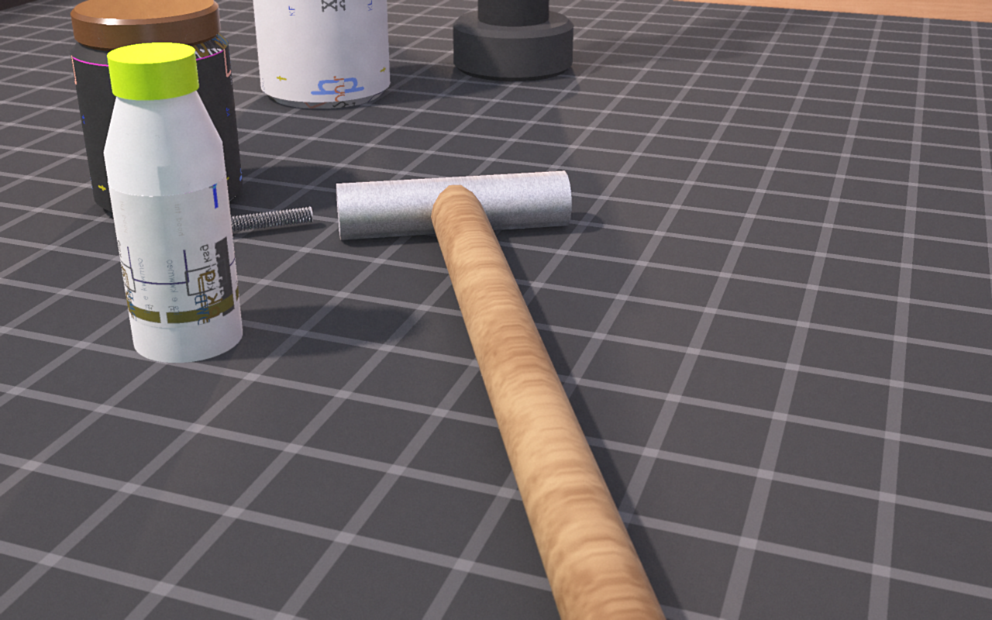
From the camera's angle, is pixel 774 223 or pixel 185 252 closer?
pixel 185 252

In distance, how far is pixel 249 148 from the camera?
67.1cm

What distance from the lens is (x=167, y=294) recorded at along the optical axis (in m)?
0.426

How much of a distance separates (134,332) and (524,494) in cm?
18.7

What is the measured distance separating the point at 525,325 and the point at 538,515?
0.351 ft

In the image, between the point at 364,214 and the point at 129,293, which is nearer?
the point at 129,293

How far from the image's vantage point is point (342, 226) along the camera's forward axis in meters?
0.534

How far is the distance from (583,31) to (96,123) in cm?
49.7

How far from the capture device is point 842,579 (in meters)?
0.326

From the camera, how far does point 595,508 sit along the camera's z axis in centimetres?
31.4

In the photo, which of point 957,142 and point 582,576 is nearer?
point 582,576

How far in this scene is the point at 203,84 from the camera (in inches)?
21.42

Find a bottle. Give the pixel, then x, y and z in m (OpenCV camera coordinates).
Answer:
[170,207], at (-0.116, -0.037, 0.412)

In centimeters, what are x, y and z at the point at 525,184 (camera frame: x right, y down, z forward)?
(1.4, -5.9, 54.6)

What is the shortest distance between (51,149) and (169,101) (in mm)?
301

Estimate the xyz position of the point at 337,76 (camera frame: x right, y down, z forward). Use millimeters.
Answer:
(-101, -148, 730)

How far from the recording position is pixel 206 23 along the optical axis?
1.776 feet

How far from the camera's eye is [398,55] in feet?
2.855
